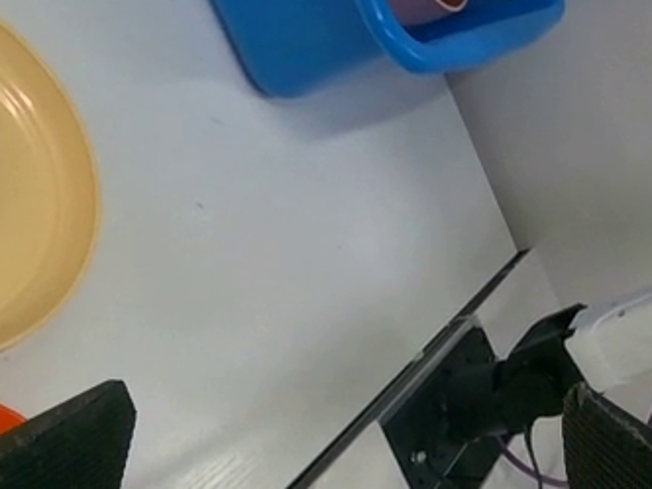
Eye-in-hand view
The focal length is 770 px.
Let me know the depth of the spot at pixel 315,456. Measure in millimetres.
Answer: 544 mm
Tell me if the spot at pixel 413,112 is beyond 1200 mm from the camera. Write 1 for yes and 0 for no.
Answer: 0
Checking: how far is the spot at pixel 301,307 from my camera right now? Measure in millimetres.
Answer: 579 mm
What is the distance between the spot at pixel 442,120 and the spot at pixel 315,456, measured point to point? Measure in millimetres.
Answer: 422 mm
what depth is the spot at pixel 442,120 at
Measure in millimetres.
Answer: 828 mm
